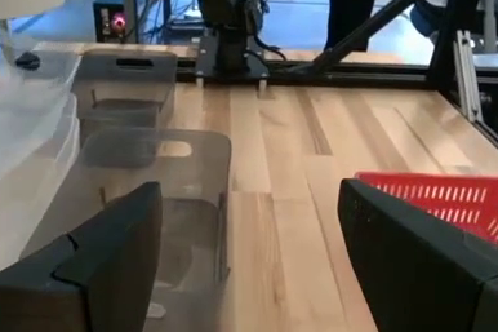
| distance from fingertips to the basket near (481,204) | 0.400 m |
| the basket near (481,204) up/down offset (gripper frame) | down: 0.157 m |
